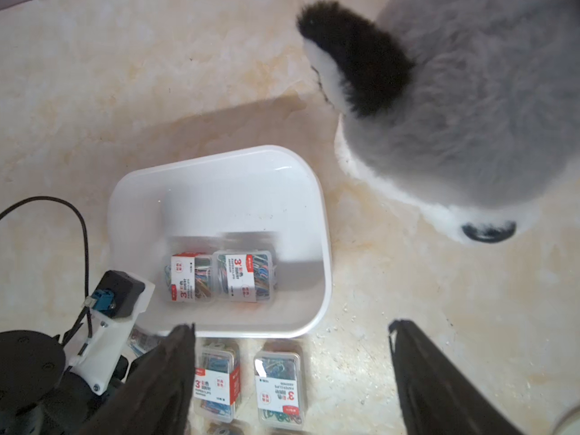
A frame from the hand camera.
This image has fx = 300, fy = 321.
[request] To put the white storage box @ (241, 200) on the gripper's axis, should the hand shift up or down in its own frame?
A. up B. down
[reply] B. down
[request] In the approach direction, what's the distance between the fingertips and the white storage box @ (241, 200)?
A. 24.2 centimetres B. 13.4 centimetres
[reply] A. 24.2 centimetres
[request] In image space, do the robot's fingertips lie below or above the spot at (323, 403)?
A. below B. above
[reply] B. above
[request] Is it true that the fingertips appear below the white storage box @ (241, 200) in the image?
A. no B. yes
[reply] B. yes
